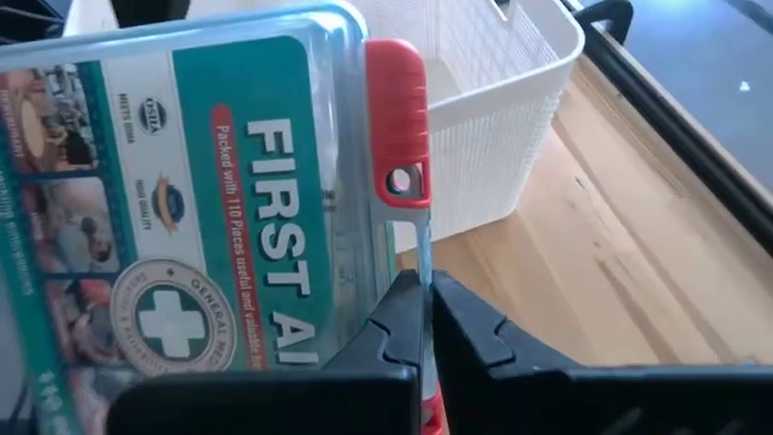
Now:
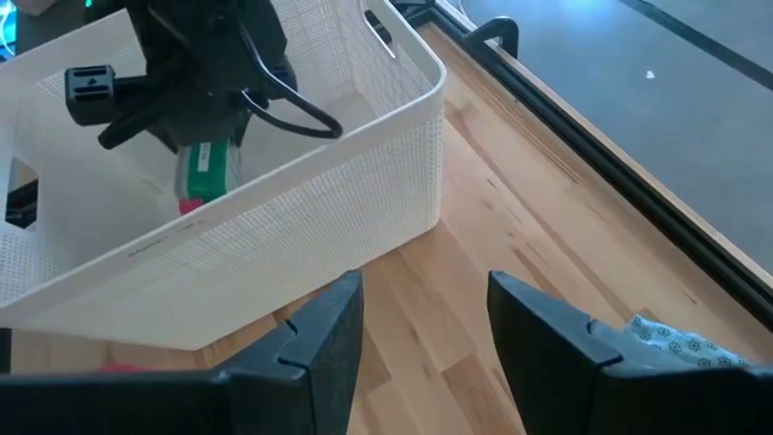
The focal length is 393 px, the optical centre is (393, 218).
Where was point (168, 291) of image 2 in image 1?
hidden
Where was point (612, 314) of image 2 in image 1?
[709, 355]
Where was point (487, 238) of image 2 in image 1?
[568, 243]
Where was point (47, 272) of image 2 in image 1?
hidden
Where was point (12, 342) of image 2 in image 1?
hidden
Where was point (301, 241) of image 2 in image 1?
hidden
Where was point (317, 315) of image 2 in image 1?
on the gripper
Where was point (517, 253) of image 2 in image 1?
[601, 265]
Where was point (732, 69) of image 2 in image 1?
out of view
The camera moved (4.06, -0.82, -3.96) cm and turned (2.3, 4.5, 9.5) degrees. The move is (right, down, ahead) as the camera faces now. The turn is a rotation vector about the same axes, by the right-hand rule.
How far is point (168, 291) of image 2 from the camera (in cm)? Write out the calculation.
In image 1: hidden, so can't triangulate
Depth ≈ 32.9 cm
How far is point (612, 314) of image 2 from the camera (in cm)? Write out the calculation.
In image 1: (709, 355)
Lens distortion: small
Corrected for the turn = (709, 355) rotated by (-2.3, -4.5, -9.5) degrees = (683, 315)
Disparity in x = 683 − 612 = 71 px
Pixels from centre = 683 − 393 = 290 px
Depth = (focal length × move right − pixels from centre × move ahead) ÷ disparity = (393 × 4.06 − 290 × (-3.96)) ÷ 71 = (1595.58 − (-1148.4)) ÷ 71 = 2743.98 ÷ 71 = 38.6 cm
